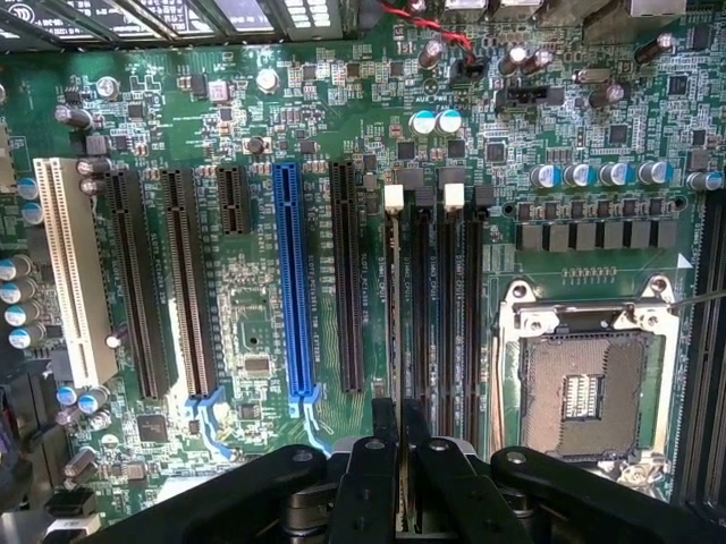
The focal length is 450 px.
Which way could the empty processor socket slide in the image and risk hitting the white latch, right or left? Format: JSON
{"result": "left"}

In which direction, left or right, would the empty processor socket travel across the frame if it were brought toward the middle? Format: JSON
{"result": "left"}

